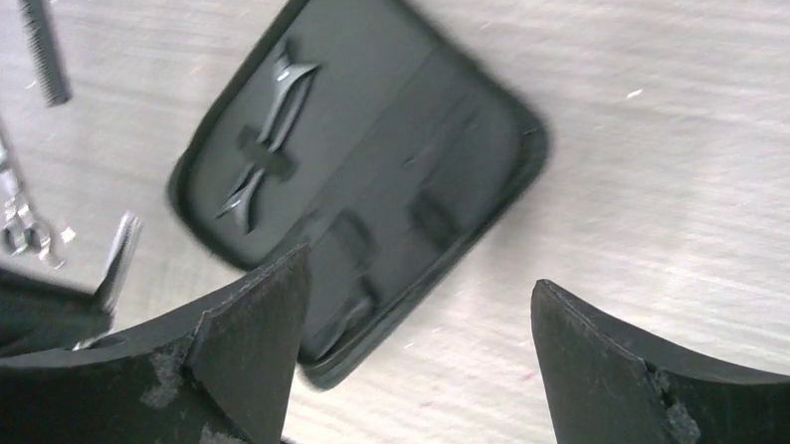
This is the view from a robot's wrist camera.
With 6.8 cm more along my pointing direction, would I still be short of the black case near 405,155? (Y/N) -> Y.
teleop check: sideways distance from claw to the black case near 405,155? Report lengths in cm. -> 0.9 cm to the left.
